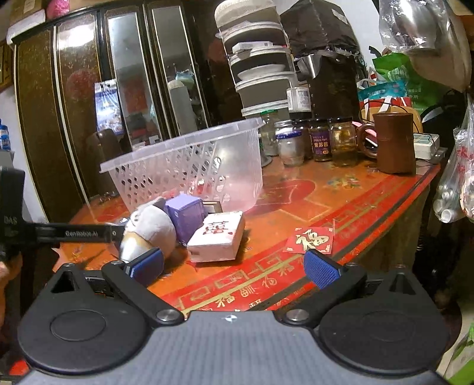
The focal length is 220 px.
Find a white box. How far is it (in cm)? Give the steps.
Position in the image: (219, 236)
Edges: (189, 239), (242, 234)
Size in pixels = sqrt((242 - 189)^2 + (239 - 234)^2) = 53 px
True size: about 5.8 cm
Depth = focal length * true size / size in pixels = 220 * 5.8 / 53 = 24.1 cm
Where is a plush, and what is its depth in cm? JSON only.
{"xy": [150, 228], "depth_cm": 21.2}
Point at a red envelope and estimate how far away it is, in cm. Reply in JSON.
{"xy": [311, 240], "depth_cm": 22.6}
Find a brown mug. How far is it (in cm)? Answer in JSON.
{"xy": [394, 142], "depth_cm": 30.2}
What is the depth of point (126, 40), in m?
1.016
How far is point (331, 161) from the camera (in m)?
0.476
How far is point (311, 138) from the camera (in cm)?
48.7
